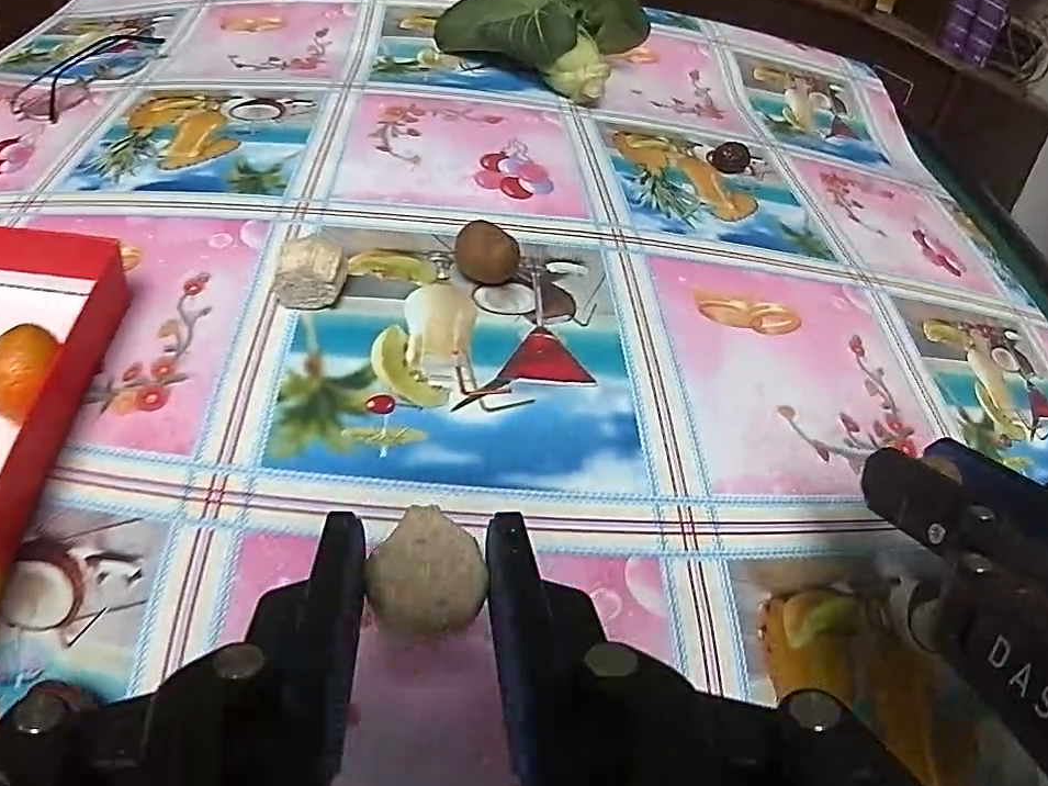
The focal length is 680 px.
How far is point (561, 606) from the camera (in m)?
0.095
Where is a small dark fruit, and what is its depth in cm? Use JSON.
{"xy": [734, 157], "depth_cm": 35.9}
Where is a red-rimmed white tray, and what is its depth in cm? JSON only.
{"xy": [80, 362], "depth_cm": 20.4}
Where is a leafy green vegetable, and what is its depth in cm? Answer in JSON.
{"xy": [559, 26], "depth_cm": 39.0}
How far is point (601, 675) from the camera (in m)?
0.076
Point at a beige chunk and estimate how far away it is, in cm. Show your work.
Position in the image: (312, 272)
Opposite edges: (304, 311), (319, 234)
Size in pixels = √((319 - 304)² + (311 - 234)²) = 78 px
Physical size ≈ 2.9 cm
Depth = focal length · physical size / size in pixels = 680 · 2.9 / 78 = 25.3 cm
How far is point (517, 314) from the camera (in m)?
0.258
